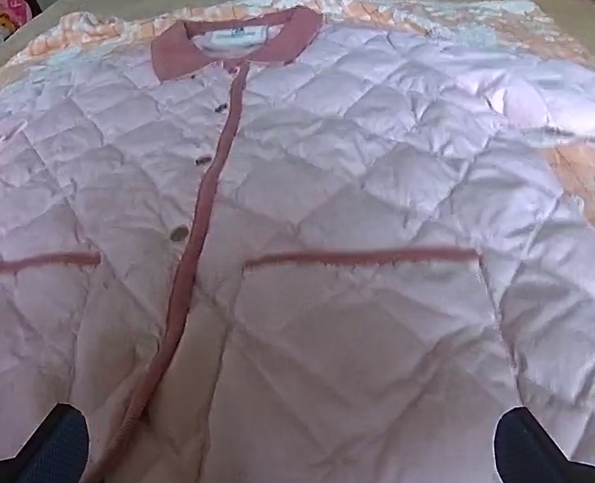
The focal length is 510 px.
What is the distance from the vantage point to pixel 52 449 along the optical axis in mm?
87

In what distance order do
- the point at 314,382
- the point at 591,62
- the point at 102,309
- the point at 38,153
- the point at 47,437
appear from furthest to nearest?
the point at 591,62 > the point at 38,153 > the point at 102,309 > the point at 314,382 > the point at 47,437

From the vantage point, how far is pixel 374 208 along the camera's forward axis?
34.5 cm

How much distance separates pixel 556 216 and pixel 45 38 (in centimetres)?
90.2

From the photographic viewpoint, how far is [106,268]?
0.323 meters

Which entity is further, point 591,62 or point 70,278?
point 591,62

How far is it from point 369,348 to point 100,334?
0.157 meters

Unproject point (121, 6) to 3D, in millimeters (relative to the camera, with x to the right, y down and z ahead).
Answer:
(-408, -557, 1045)

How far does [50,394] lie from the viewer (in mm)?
251

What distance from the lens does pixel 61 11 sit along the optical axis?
3.871 feet

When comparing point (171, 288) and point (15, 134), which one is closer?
point (171, 288)

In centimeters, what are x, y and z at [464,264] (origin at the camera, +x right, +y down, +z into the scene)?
(9.9, 1.3, 28.9)

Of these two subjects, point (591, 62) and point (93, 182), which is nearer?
point (93, 182)

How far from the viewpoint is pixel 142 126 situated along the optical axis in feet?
1.621

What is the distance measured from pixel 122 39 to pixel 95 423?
752 millimetres

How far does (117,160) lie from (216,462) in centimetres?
31.8

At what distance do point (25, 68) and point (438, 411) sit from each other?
0.897 m

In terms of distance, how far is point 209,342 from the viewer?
0.268m

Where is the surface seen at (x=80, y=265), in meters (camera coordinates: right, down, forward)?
(-0.150, 0.015, 0.328)

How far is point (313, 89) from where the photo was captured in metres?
0.506

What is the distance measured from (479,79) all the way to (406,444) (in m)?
0.375

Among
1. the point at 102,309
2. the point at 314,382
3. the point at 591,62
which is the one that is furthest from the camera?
the point at 591,62

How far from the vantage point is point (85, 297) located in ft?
0.994
